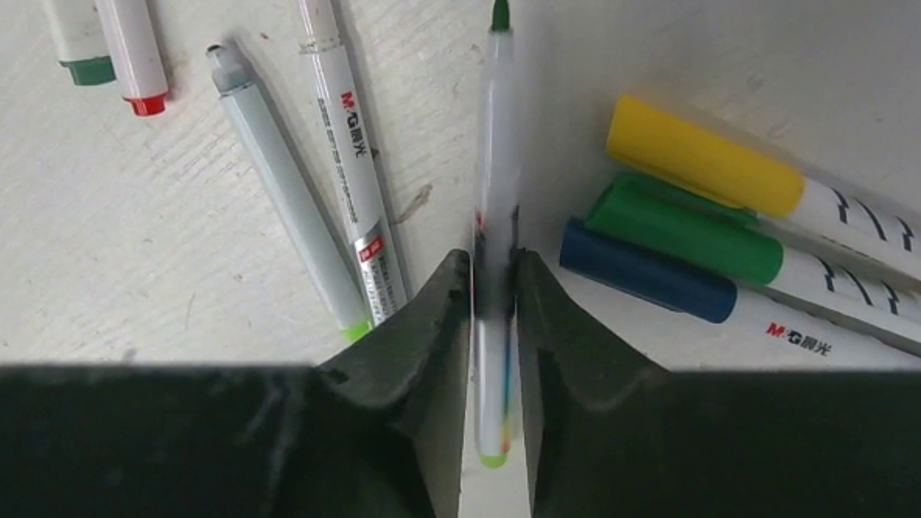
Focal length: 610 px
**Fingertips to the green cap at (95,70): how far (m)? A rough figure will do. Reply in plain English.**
The straight-line distance between the gripper tips and the green cap at (95,70) is 0.10 m.

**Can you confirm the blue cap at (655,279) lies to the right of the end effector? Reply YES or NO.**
YES

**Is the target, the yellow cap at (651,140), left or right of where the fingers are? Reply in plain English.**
Relative to my fingers, the yellow cap at (651,140) is on my right.

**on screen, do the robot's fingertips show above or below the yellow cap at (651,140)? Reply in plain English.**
The robot's fingertips appear below the yellow cap at (651,140) in the camera image.

